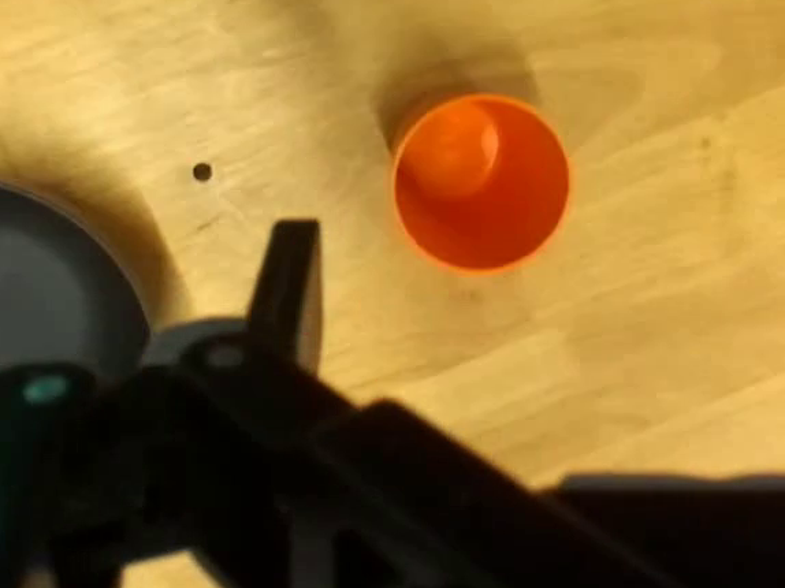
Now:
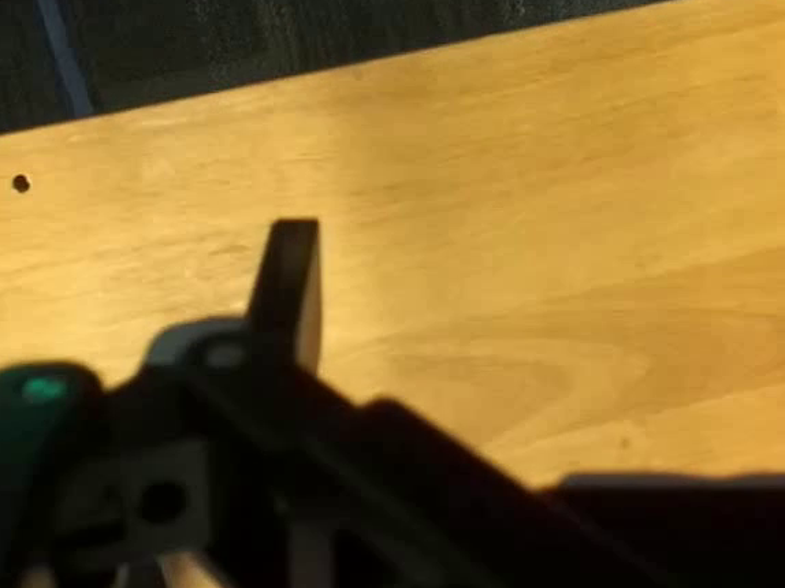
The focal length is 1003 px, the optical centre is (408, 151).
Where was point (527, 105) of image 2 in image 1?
out of view
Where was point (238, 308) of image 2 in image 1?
[270, 56]
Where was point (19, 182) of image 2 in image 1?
out of view
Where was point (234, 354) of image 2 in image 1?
on the gripper
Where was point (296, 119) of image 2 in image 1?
out of view
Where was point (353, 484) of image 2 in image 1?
on the gripper
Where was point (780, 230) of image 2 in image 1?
out of view
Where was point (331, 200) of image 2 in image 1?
out of view
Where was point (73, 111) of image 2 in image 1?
out of view
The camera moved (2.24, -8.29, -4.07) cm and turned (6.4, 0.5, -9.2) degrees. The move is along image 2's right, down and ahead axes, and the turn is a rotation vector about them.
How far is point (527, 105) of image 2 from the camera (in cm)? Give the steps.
Same point in image 1: out of view, so can't triangulate
Depth ≈ 52.1 cm
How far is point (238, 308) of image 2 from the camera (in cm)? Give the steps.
Same point in image 1: (270, 56)
Lens distortion: small
Corrected for the turn = (270, 56) rotated by (-6.4, -0.5, 9.2) degrees = (270, 146)
Disparity in y = 146 - 308 = -162 px
Pixels from centre = 146 - 151 = -5 px
Depth = (focal length · move down - pixels from centre · move ahead) / disparity = (1003 · (-8.29) - (-5) · (-4.07)) / (-162) = (-8314.87 - 20.35) / (-162) = -8335.22 / (-162) = 51.5 cm
